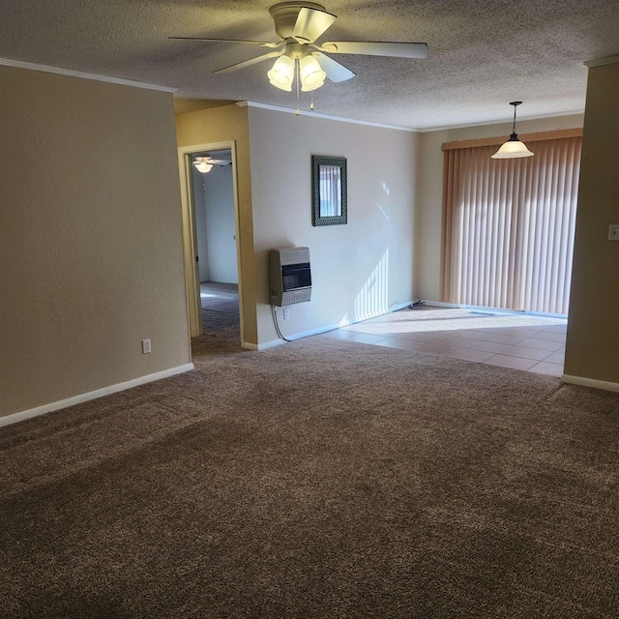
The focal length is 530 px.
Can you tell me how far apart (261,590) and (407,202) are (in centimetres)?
586

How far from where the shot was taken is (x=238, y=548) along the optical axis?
2.18m

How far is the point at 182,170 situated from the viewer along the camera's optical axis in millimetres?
5500

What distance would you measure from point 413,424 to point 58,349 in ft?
8.06

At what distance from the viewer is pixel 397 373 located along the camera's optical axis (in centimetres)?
438

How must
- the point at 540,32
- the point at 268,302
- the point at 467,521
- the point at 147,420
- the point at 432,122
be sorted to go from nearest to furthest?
the point at 467,521 → the point at 540,32 → the point at 147,420 → the point at 268,302 → the point at 432,122

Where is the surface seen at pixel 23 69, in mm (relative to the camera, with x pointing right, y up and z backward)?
(-1797, 1511, -3350)

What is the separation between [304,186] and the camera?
17.8 feet

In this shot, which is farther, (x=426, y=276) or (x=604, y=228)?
(x=426, y=276)

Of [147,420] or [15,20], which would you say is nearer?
[15,20]

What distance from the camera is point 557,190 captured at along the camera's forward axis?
604 centimetres

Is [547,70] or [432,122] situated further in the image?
[432,122]

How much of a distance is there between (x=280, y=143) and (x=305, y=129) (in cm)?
41

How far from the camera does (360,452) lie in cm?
301

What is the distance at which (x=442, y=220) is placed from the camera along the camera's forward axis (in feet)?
23.2

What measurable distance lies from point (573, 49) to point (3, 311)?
3.94 meters

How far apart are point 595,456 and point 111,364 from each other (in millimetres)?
3277

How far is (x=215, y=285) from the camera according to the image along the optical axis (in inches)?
380

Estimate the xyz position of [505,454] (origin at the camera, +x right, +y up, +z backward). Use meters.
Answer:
(1.09, -0.80, -2.96)

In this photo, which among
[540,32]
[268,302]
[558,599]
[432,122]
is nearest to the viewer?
[558,599]

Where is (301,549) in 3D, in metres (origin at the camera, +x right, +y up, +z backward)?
(-0.03, -0.98, -2.17)

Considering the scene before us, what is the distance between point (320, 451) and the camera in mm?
3033

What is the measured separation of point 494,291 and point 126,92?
488 cm
